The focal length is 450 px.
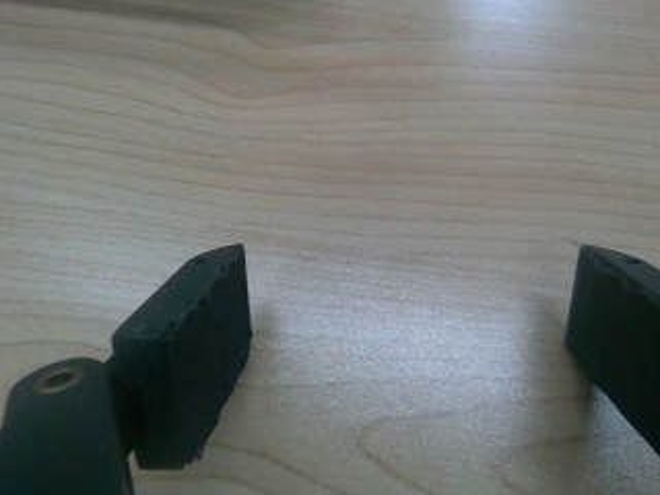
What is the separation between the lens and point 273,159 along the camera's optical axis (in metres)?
0.134

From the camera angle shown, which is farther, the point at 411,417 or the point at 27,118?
the point at 27,118

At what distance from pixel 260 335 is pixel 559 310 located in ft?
0.238

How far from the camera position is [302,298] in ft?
0.367

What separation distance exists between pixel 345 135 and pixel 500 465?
0.318 ft

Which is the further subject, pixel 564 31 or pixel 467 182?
pixel 564 31

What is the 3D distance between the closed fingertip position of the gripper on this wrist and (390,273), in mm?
4

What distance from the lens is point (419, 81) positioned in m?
0.145

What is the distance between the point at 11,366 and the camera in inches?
4.32

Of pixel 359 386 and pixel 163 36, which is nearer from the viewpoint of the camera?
pixel 359 386

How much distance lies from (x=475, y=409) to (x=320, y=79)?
0.364ft

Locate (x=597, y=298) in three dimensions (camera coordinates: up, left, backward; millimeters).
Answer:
(-9, -50, -79)

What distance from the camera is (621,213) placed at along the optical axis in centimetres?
11.6

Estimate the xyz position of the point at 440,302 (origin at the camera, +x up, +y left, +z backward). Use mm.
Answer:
(-13, -27, -108)

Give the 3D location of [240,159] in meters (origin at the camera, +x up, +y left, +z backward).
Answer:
(0.026, 0.026, -0.135)

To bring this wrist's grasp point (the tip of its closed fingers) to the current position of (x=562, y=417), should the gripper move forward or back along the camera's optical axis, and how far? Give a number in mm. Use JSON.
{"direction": "back", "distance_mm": 18}

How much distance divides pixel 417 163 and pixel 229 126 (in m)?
0.059

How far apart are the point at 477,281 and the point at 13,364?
111 mm

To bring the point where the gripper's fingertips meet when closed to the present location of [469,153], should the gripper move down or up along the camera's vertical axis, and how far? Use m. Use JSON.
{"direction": "up", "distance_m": 0.034}

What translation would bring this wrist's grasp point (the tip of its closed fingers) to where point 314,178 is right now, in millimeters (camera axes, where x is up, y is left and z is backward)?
(26, 23, -18)

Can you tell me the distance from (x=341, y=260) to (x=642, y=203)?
8.5 cm

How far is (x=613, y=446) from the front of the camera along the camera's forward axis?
0.089 m

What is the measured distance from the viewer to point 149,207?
12.9 centimetres

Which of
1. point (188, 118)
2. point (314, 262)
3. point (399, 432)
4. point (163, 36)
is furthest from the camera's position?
point (163, 36)

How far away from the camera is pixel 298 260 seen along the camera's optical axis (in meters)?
0.117

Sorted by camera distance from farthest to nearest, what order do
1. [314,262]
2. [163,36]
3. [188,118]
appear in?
[163,36]
[188,118]
[314,262]

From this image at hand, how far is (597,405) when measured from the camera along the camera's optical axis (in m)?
0.093
